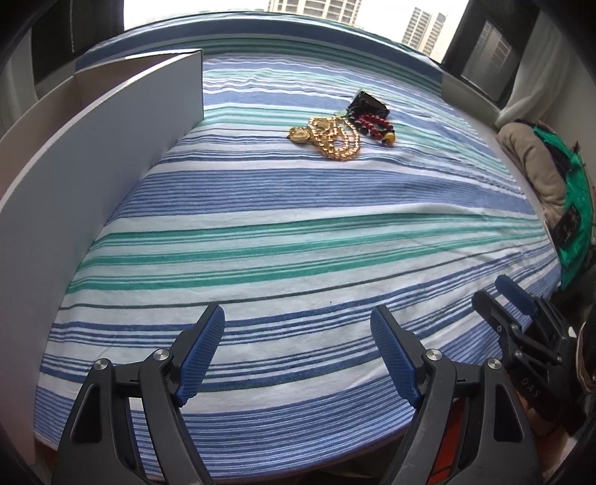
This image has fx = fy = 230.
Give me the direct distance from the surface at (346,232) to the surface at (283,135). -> ~0.146 meters
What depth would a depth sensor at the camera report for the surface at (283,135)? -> ~0.253 meters
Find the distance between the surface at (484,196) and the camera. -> ~0.298 meters
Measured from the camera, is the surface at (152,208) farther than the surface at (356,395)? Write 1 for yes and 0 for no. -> 1
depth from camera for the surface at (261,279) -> ~0.161 meters
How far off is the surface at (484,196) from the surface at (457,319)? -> ~0.270 meters
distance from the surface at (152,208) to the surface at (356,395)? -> ~0.218 meters
